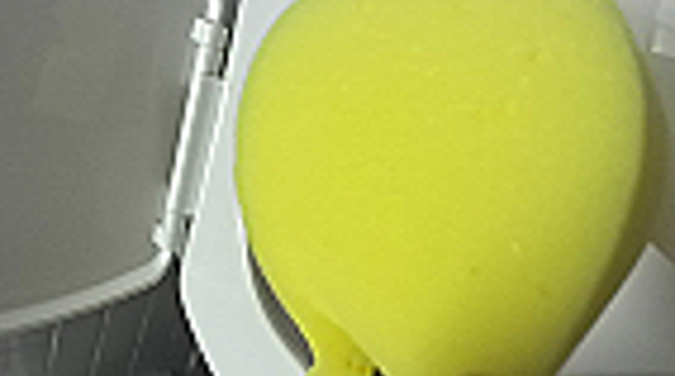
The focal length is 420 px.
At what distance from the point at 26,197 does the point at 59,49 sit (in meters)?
0.131

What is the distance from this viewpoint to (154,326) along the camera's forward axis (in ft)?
2.978

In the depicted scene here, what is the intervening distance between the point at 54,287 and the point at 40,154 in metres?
0.119

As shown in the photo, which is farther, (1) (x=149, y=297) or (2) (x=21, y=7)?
(1) (x=149, y=297)

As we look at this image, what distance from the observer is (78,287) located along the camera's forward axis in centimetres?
38.1

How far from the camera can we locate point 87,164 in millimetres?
379

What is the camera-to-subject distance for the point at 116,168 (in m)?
0.383

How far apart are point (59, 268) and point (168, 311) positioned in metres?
0.584

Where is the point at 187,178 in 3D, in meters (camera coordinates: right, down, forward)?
(-0.135, -0.009, 0.378)

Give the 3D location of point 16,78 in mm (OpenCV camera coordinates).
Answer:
(-266, -91, 347)

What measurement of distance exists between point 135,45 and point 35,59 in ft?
0.257

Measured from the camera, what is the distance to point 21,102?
354 mm

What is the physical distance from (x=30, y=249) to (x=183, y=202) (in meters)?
0.133

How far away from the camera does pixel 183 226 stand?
39.5 cm

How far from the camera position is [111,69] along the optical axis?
374 mm

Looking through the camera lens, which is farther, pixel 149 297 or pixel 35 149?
pixel 149 297

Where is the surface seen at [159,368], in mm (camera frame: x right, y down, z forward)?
(-419, 426, 981)

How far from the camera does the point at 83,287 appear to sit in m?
0.383

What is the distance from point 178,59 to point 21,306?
0.835ft

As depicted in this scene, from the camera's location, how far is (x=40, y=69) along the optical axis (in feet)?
1.161
